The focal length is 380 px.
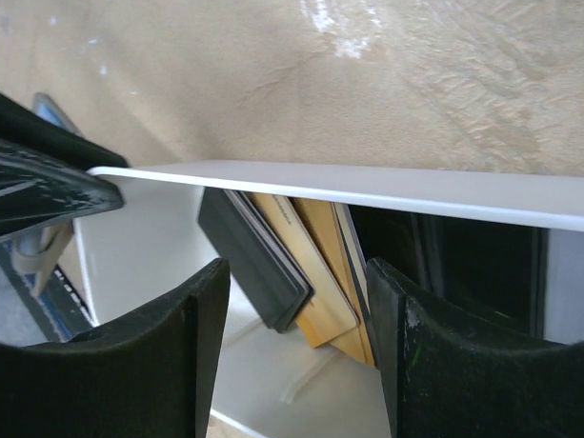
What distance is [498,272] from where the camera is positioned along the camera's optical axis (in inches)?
5.90

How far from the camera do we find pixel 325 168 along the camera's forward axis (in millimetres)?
173

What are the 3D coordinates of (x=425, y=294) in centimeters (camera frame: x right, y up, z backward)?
(3.7, -2.1, -10.3)

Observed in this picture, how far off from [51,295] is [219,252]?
11.98 inches

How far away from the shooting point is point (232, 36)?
0.680 feet

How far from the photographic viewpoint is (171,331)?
83 mm

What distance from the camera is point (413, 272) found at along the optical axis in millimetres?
169

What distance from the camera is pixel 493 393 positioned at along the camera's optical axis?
0.175 ft

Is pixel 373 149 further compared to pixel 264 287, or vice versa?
pixel 264 287

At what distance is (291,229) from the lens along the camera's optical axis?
195 mm

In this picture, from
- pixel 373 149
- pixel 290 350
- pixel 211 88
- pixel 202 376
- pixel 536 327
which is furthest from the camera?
pixel 211 88

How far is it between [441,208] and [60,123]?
0.334 m

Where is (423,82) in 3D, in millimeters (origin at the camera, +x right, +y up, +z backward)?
(56, 58, -158)

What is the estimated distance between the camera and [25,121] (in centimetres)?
16.5

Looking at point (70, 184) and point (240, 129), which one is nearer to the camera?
point (70, 184)

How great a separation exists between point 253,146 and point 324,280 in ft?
0.285

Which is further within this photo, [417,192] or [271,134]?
[271,134]

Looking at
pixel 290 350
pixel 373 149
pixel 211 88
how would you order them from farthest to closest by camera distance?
pixel 211 88, pixel 290 350, pixel 373 149

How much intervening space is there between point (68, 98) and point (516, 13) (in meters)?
0.326

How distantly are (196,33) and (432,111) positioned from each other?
146 millimetres

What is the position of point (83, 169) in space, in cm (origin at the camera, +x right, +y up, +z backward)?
(-10.2, 2.4, -18.3)

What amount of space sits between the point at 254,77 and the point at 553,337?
0.187m

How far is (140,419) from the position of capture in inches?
2.72
